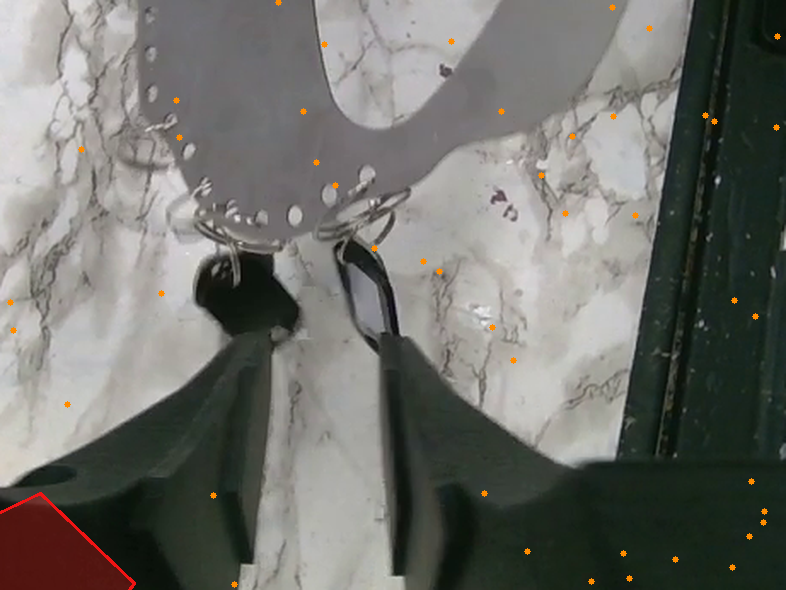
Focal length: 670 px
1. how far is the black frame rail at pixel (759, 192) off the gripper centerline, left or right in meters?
right 0.249
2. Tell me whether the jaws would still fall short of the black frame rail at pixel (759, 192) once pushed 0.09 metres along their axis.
yes
